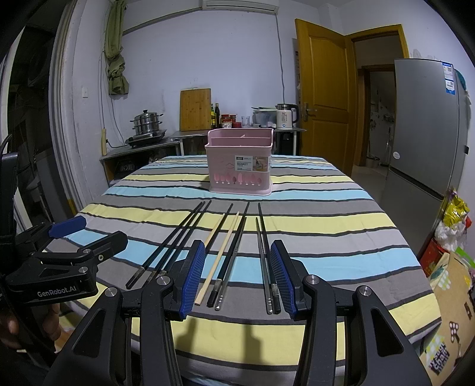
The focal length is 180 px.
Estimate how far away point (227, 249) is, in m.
0.257
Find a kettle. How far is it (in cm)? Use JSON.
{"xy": [286, 121], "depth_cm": 144.7}
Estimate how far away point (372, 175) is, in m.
2.471
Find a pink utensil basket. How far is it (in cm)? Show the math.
Location: (238, 154)
Edge pixels: (207, 161), (270, 161)
Span in pixels = 270 - 207 = 63 px
Actual span ≈ 13.8 cm
Distance from the camera = focal length · actual span / span in pixels = 180 · 13.8 / 63 = 39.4 cm
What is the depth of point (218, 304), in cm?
17.6
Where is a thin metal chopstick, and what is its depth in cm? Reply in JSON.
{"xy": [142, 268], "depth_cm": 21.8}
